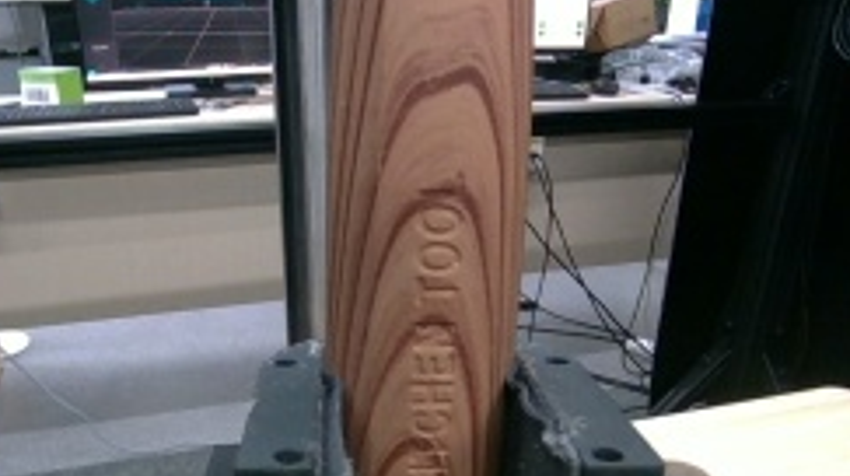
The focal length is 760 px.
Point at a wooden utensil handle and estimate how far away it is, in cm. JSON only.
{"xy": [431, 36], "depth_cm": 8.2}
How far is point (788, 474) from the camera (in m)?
0.60
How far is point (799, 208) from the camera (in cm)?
140.2
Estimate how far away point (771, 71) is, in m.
1.36
